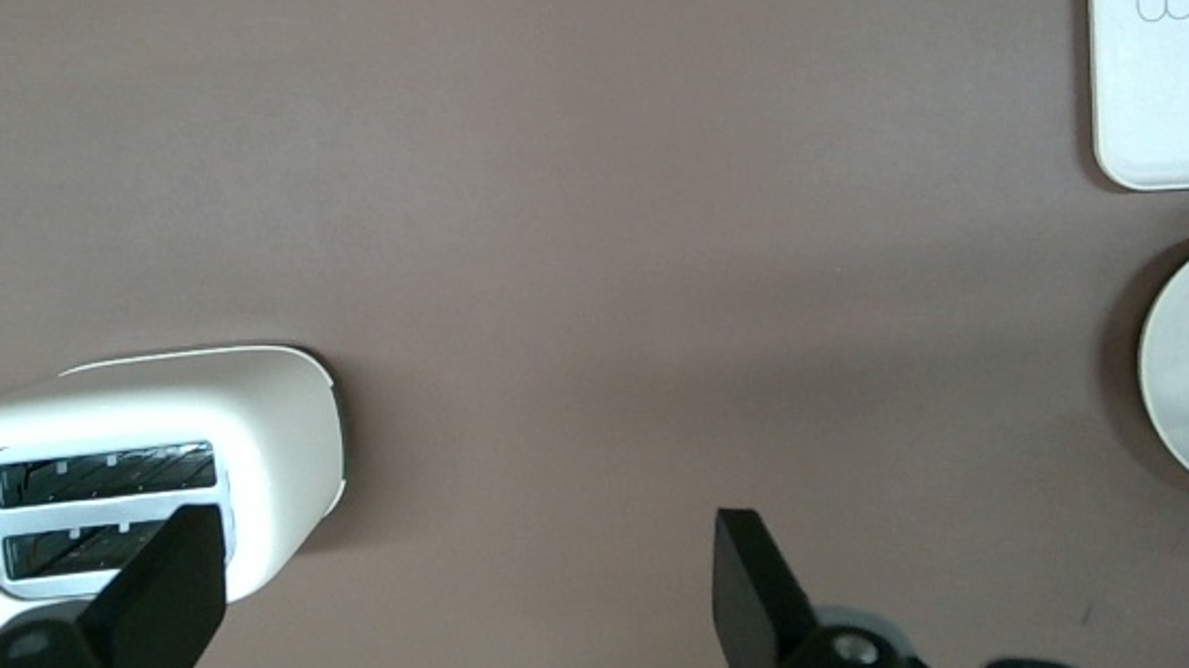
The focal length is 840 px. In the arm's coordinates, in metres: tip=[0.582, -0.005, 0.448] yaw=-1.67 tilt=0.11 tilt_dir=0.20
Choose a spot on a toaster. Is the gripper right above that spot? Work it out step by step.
Toaster: at (127, 473)
Spot straight below the gripper: (528, 336)
Gap right in the picture ≈ -0.249 m
Gap up in the picture ≈ -0.072 m
Picture right, in the arm's axes = (cos(yaw), sin(yaw)) = (cos(-1.67), sin(-1.67)) = (-0.099, -0.995)
Picture up, in the arm's axes = (-sin(yaw), cos(yaw)) = (0.995, -0.099)
Move = gap right × picture right + gap up × picture up = -0.249 × (-0.099, -0.995) + (-0.072) × (0.995, -0.099) = (-0.047, 0.255) m
Goal = tip + move = (0.582, -0.005) + (-0.047, 0.255) = (0.535, 0.250) m
Distance to move = √((-0.047)² + 0.255²) = 0.259 m
Lined up (within 0.02 m)? 0.259 ≥ 0.02, so no
